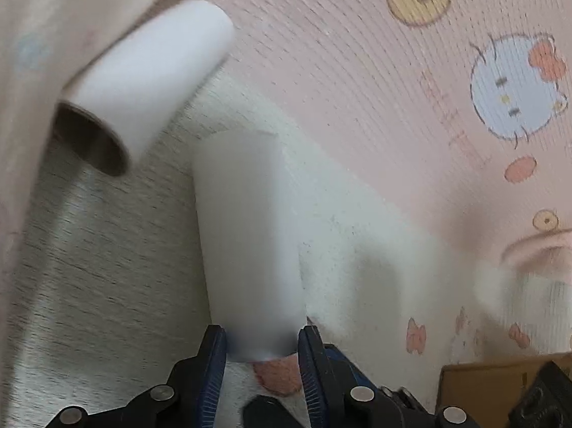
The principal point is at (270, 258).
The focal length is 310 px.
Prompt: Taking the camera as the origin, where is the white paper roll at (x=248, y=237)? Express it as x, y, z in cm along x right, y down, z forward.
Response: (-0.8, -0.7, 13.2)

